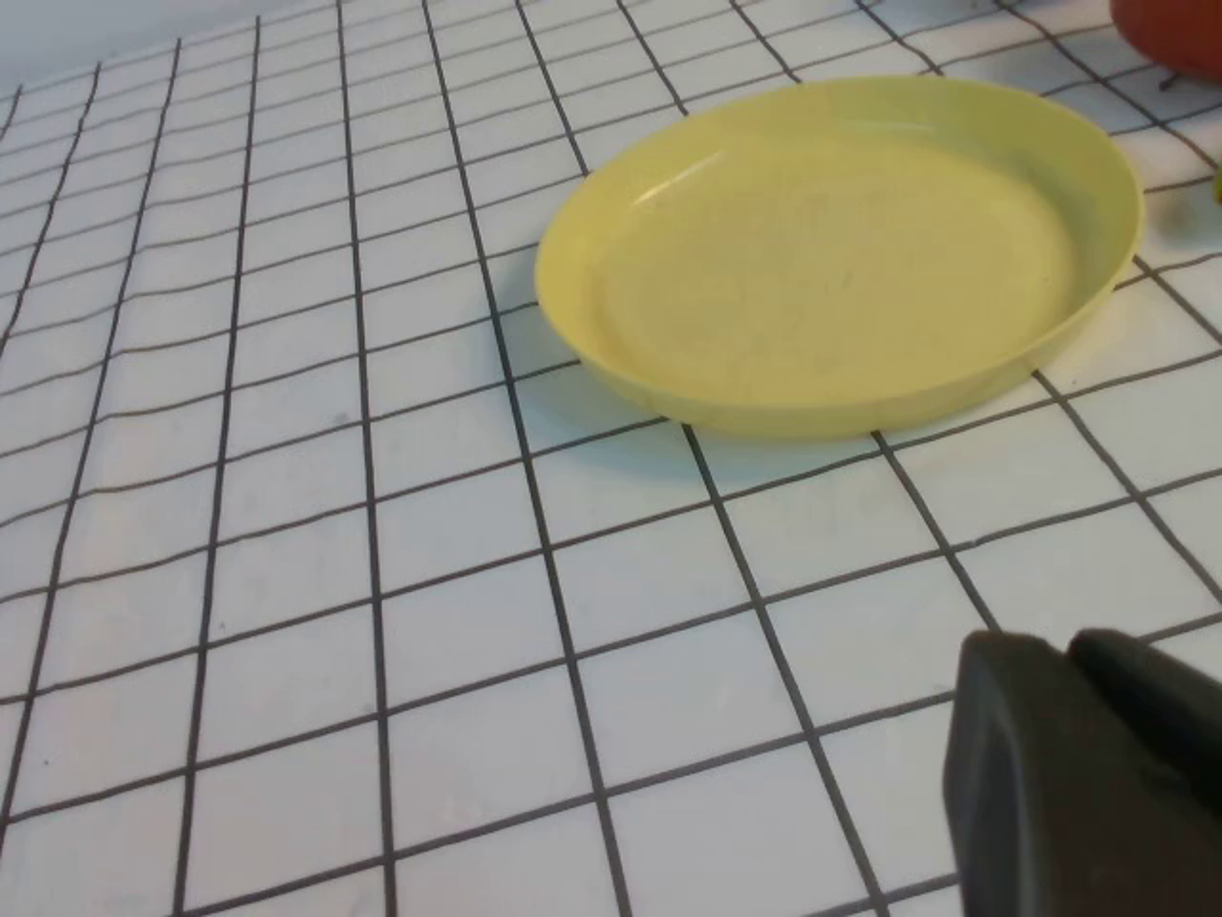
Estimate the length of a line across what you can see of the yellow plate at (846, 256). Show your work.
Real size ≈ 18.0 cm
Opposite edges: (541, 302), (1140, 213)
Apparent size = √((1140 − 541)² + (302 − 213)²) = 606 px
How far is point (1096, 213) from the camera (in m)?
0.355
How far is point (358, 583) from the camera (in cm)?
32.2
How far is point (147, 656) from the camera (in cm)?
32.0
